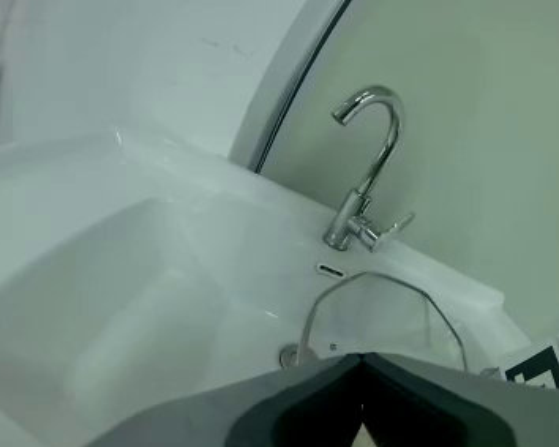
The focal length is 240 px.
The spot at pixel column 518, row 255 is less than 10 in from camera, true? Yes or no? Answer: no
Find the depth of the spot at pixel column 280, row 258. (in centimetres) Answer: Its depth is about 39.0 cm.
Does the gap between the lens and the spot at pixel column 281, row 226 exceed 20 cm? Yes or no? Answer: yes
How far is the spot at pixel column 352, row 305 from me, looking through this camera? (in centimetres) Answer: Close to 38.7 cm.
